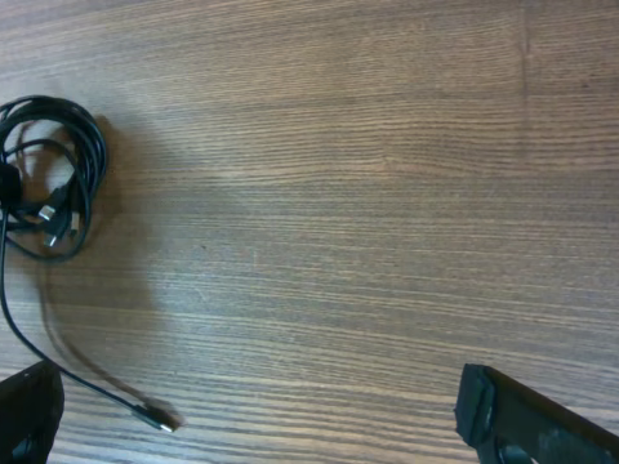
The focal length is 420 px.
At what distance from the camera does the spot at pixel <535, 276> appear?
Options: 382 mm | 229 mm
229 mm

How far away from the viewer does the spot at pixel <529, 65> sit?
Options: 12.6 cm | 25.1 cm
25.1 cm

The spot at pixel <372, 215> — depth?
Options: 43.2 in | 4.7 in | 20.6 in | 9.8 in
9.8 in

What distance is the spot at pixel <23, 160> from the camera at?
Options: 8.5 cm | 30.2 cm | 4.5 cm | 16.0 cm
30.2 cm

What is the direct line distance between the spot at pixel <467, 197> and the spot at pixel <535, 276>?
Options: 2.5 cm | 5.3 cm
5.3 cm

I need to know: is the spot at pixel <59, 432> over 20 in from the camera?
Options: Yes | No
No

